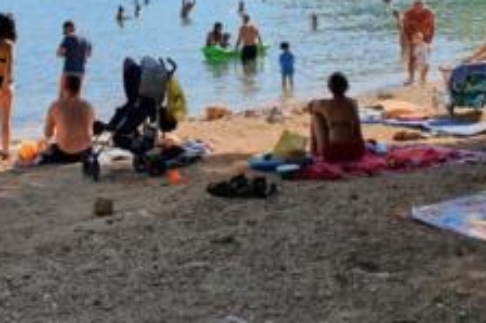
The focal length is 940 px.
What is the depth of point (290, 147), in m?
8.60
